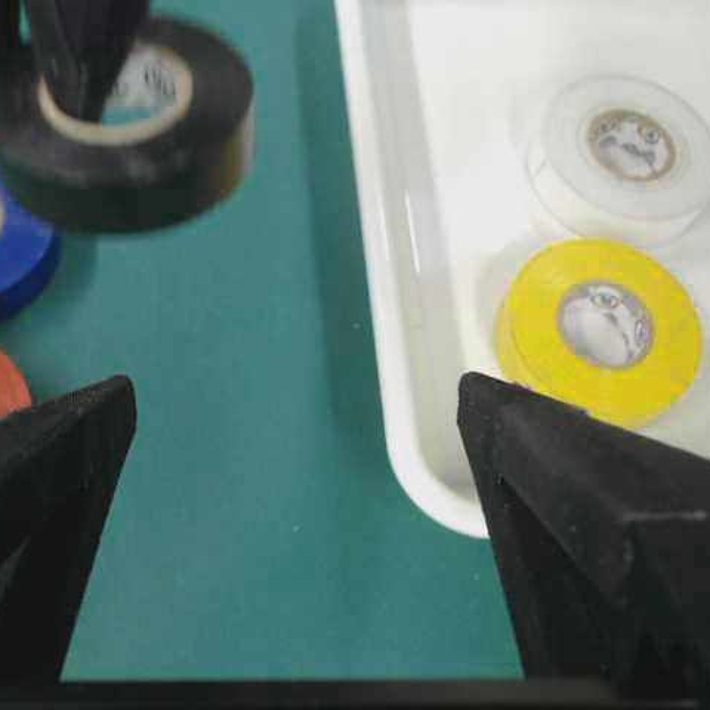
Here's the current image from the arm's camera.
Say the depth of the green cloth at (258,445).
[A] 337 mm
[B] 218 mm
[A]

Say the depth of the yellow roll at (599,333).
[A] 361 mm
[B] 78 mm
[C] 130 mm
[D] 217 mm
[A]

Say the depth of the white roll at (626,148).
[A] 253 mm
[B] 396 mm
[B]

Say the depth of the white case at (397,296).
[A] 328 mm
[B] 223 mm
[C] 151 mm
[A]

